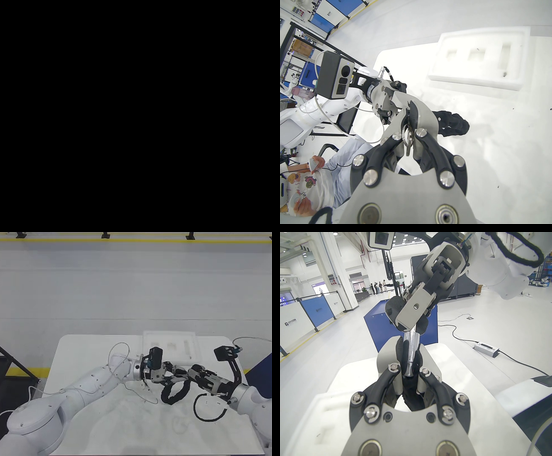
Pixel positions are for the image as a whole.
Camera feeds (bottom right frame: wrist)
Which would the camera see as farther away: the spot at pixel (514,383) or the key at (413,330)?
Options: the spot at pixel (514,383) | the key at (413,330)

the spot at pixel (514,383)

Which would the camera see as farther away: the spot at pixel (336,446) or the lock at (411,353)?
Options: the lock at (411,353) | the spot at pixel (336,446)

the spot at pixel (336,446)

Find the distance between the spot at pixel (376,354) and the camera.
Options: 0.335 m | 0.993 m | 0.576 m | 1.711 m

1.711 m

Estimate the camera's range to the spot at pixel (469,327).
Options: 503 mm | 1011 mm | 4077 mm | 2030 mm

2030 mm

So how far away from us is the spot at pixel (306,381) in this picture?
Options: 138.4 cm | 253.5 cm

138.4 cm

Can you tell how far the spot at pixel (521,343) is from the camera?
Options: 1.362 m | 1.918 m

1.362 m

